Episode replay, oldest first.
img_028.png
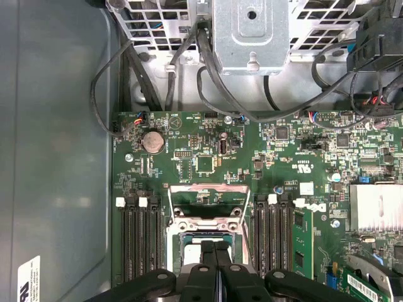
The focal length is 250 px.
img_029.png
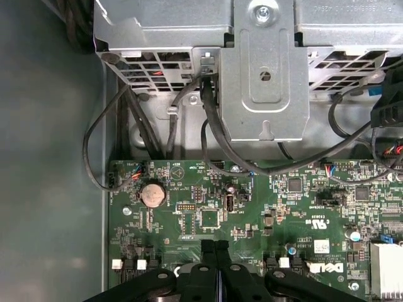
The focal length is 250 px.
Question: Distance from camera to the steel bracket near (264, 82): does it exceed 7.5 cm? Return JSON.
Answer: {"result": true}

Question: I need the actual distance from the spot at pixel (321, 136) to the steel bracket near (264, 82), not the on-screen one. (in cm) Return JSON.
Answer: {"result_cm": 12.3}

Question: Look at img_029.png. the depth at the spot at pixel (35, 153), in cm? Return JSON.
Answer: {"result_cm": 12.9}

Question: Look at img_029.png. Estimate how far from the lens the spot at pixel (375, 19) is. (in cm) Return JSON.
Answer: {"result_cm": 13.9}

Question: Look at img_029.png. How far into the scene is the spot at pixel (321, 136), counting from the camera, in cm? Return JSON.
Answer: {"result_cm": 23.1}

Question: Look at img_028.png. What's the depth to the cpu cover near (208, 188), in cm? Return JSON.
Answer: {"result_cm": 23.7}

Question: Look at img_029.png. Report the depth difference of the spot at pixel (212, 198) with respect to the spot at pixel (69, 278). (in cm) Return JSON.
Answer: {"result_cm": 5.7}

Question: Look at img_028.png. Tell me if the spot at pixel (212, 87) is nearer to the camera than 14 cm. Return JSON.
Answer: {"result": false}

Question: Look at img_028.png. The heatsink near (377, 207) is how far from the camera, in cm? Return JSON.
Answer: {"result_cm": 22.4}

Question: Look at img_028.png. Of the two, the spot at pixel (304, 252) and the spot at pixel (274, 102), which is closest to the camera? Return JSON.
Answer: {"result": "spot at pixel (304, 252)"}

